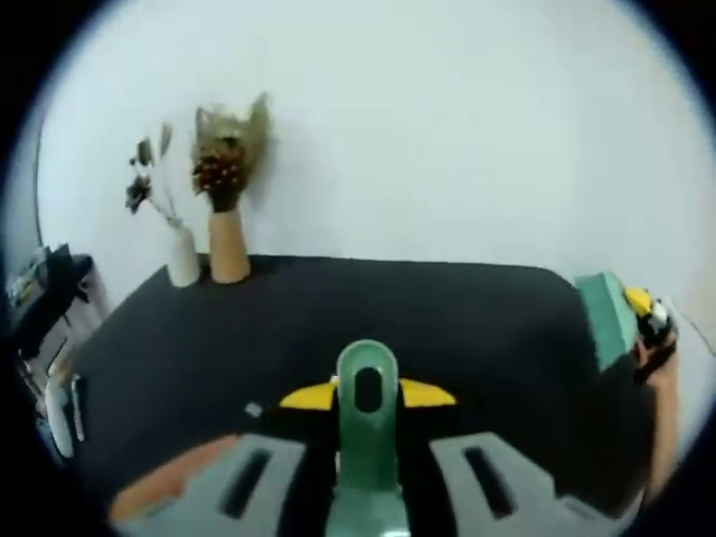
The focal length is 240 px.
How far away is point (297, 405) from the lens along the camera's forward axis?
8.5 centimetres

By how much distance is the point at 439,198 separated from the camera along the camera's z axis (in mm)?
516

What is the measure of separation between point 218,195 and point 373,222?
1.109 ft

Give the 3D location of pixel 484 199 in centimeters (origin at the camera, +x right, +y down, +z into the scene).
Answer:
(29.2, -18.0, 52.0)

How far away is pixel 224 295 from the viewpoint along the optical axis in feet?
1.214

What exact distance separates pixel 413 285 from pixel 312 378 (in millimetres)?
284

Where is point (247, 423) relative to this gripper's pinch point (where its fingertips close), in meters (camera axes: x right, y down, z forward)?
(-0.120, 0.104, 0.053)

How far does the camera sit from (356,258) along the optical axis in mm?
564

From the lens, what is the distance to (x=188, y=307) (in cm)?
32.2

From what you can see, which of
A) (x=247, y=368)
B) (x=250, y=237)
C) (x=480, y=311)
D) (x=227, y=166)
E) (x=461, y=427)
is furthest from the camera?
(x=250, y=237)

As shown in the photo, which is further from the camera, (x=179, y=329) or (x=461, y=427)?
(x=179, y=329)

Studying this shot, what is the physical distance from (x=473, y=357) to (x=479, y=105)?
1.767 ft

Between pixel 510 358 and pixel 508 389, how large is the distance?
64mm

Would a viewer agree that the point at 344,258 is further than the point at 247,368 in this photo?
Yes

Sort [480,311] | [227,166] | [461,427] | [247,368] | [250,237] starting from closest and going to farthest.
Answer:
[461,427] < [247,368] < [227,166] < [480,311] < [250,237]

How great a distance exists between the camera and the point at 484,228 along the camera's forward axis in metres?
0.558

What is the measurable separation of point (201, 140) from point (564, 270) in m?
1.105

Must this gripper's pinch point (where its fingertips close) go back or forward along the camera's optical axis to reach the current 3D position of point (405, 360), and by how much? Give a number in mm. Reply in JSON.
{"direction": "forward", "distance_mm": 162}

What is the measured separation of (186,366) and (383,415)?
277mm

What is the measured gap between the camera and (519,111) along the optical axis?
1.335ft

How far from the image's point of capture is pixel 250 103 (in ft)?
1.236

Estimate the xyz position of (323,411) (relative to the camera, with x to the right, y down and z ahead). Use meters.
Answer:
(-0.018, 0.057, 0.082)

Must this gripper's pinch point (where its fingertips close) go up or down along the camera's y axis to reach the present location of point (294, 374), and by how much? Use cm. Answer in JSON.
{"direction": "down", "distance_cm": 7.1}

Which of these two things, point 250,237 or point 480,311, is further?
point 250,237

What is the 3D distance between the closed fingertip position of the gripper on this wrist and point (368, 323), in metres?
0.226

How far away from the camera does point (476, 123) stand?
431mm

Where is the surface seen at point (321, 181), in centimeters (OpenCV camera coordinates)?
(-10.3, -19.6, 48.2)
